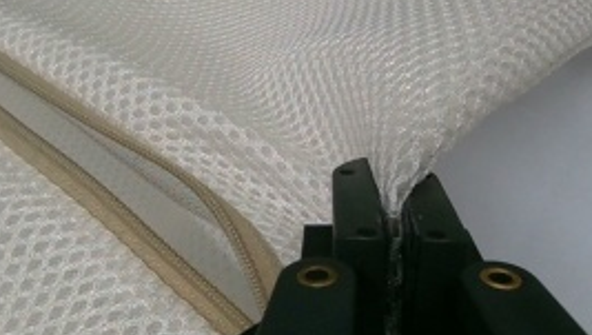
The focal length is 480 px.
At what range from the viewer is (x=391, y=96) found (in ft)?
0.427

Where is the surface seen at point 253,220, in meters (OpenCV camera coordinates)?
(-0.011, 0.014, 0.128)

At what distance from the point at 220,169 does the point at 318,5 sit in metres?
0.099

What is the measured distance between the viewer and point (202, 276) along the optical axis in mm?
126

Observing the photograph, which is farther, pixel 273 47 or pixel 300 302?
pixel 273 47

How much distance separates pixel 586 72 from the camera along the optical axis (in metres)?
0.228

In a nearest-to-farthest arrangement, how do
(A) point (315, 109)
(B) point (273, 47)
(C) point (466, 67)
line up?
(C) point (466, 67) < (A) point (315, 109) < (B) point (273, 47)

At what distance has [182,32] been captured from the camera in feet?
0.682

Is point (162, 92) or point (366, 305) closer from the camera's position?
point (366, 305)

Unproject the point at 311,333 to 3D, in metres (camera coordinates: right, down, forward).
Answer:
(0.002, 0.021, 0.061)

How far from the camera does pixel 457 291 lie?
0.071 metres

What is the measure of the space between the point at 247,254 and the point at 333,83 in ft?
0.214

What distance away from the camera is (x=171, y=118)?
0.154 m

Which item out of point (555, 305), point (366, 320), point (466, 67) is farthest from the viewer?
point (466, 67)

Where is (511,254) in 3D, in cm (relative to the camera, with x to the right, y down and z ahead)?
(8.6, 3.5, 18.4)

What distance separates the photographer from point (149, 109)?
0.520ft

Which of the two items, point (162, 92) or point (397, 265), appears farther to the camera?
point (162, 92)

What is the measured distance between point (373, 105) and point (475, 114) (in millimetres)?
28

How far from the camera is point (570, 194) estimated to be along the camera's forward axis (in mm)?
194

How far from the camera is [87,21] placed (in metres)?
0.210

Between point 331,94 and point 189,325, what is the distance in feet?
0.262

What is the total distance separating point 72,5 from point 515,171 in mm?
206

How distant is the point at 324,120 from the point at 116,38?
0.341ft
